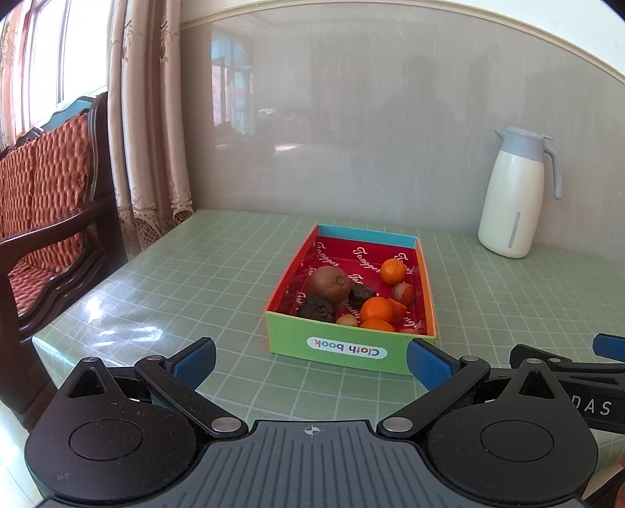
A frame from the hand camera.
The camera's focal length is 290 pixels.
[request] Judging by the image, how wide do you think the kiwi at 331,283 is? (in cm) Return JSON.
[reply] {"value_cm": 5.0}
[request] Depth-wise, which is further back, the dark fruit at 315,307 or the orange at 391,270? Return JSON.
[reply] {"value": "orange"}
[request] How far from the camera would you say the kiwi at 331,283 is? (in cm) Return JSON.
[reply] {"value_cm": 33.1}
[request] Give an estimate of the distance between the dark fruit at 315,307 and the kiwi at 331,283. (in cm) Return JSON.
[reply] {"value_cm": 3.4}
